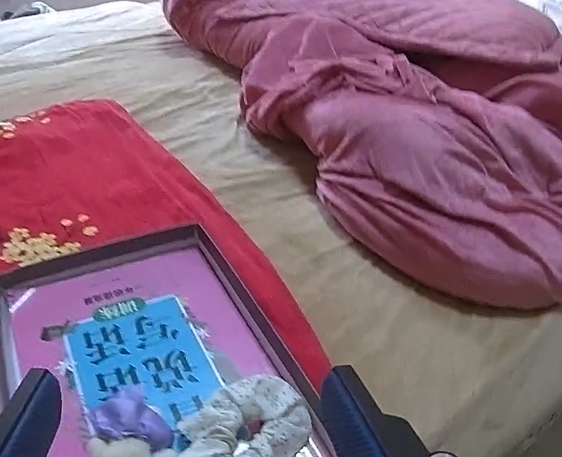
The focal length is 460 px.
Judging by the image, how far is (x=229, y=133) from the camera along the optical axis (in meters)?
0.749

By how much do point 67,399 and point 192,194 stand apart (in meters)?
0.314

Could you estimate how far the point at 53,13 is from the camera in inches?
58.37

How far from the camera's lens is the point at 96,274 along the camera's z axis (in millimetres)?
435

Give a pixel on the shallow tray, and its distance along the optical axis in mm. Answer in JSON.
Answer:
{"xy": [150, 366], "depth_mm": 363}

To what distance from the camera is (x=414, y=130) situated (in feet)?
1.667

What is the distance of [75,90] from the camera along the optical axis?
2.802ft

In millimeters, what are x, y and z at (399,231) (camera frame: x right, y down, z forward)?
(130, 2, 483)

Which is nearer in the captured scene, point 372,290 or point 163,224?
point 372,290

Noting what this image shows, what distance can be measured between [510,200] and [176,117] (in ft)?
1.852

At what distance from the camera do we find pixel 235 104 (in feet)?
2.793

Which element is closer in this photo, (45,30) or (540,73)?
(540,73)

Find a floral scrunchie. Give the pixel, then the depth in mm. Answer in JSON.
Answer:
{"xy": [245, 437], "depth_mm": 301}

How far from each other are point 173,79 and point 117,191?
46.2 centimetres

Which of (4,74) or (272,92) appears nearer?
(272,92)

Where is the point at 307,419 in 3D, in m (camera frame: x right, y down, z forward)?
(0.024, 0.145, 0.329)

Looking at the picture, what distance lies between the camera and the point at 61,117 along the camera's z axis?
704 millimetres

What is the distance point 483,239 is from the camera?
1.536ft

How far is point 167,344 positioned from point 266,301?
101 millimetres

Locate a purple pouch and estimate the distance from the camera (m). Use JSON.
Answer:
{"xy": [129, 418], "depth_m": 0.284}
